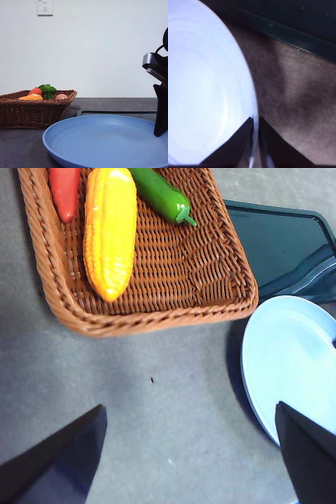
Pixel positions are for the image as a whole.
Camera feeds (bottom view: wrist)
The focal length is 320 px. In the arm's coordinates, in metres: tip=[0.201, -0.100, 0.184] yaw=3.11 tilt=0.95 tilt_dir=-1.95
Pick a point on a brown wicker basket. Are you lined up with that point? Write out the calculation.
Brown wicker basket: at (173, 316)
Spot straight below the gripper: (101, 467)
Offset right in the picture ≈ 0.029 m
Offset up in the picture ≈ 0.109 m
Picture right, in the arm's axes = (cos(yaw), sin(yaw)) = (cos(3.11), sin(3.11)) = (-1.000, 0.032)
Picture up, in the arm's axes = (-sin(yaw), cos(yaw)) = (-0.032, -1.000)
Move = offset right * picture right + offset up * picture up = 0.029 * (-1.000, 0.032) + 0.109 * (-0.032, -1.000) = (-0.032, -0.108) m
Target = tip + move = (0.201, -0.100) + (-0.032, -0.108) = (0.169, -0.208) m
Distance to move = sqrt((-0.032)^2 + (-0.108)^2) = 0.113 m
Lined up (within 0.02 m)? 0.113 >= 0.02, so no
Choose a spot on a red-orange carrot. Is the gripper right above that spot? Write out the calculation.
Red-orange carrot: at (64, 188)
Spot straight below the gripper: (101, 467)
Offset right in the picture ≈ -0.076 m
Offset up in the picture ≈ 0.226 m
Picture right, in the arm's axes = (cos(yaw), sin(yaw)) = (cos(3.11), sin(3.11)) = (-1.000, 0.032)
Picture up, in the arm's axes = (-sin(yaw), cos(yaw)) = (-0.032, -1.000)
Move = offset right * picture right + offset up * picture up = -0.076 * (-1.000, 0.032) + 0.226 * (-0.032, -1.000) = (0.069, -0.228) m
Target = tip + move = (0.201, -0.100) + (0.069, -0.228) = (0.270, -0.328) m
Distance to move = sqrt(0.069^2 + (-0.228)^2) = 0.238 m
Lined up (within 0.02 m)? 0.238 >= 0.02, so no
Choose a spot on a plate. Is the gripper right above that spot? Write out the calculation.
Plate: at (300, 369)
Spot straight below the gripper: (101, 467)
Offset right in the picture ≈ 0.227 m
Offset up in the picture ≈ 0.124 m
Picture right, in the arm's axes = (cos(yaw), sin(yaw)) = (cos(3.11), sin(3.11)) = (-1.000, 0.032)
Picture up, in the arm's axes = (-sin(yaw), cos(yaw)) = (-0.032, -1.000)
Move = offset right * picture right + offset up * picture up = 0.227 * (-1.000, 0.032) + 0.124 * (-0.032, -1.000) = (-0.231, -0.117) m
Target = tip + move = (0.201, -0.100) + (-0.231, -0.117) = (-0.030, -0.217) m
Distance to move = sqrt((-0.231)^2 + (-0.117)^2) = 0.259 m
Lined up (within 0.02 m)? 0.259 >= 0.02, so no
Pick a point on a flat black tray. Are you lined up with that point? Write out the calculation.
Flat black tray: at (293, 257)
Spot straight below the gripper: (101, 467)
Offset right in the picture ≈ 0.239 m
Offset up in the picture ≈ 0.303 m
Picture right, in the arm's axes = (cos(yaw), sin(yaw)) = (cos(3.11), sin(3.11)) = (-1.000, 0.032)
Picture up, in the arm's axes = (-sin(yaw), cos(yaw)) = (-0.032, -1.000)
Move = offset right * picture right + offset up * picture up = 0.239 * (-1.000, 0.032) + 0.303 * (-0.032, -1.000) = (-0.249, -0.295) m
Target = tip + move = (0.201, -0.100) + (-0.249, -0.295) = (-0.048, -0.395) m
Distance to move = sqrt((-0.249)^2 + (-0.295)^2) = 0.386 m
Lined up (within 0.02 m)? 0.386 >= 0.02, so no
